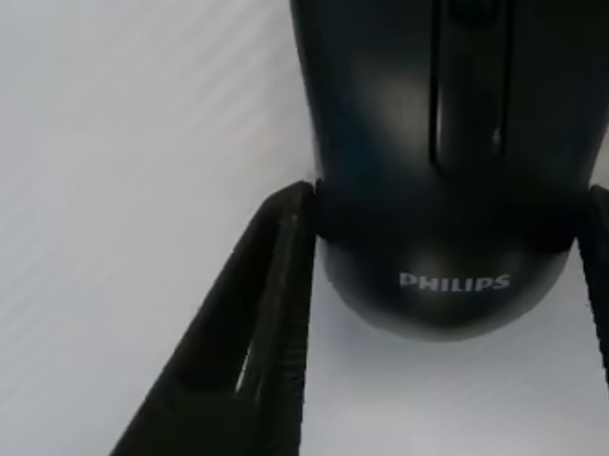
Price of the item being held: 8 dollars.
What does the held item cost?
The held item costs 8 dollars.
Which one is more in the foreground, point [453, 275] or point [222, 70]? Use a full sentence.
Of point [453, 275] and point [222, 70], the lower depth value goes to point [453, 275].
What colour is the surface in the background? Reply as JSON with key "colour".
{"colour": "white"}
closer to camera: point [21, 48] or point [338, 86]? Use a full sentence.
Between point [21, 48] and point [338, 86], the lens is nearest to point [338, 86].
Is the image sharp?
No, the image looks somewhat soft and blurry.
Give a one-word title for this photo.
Mouse
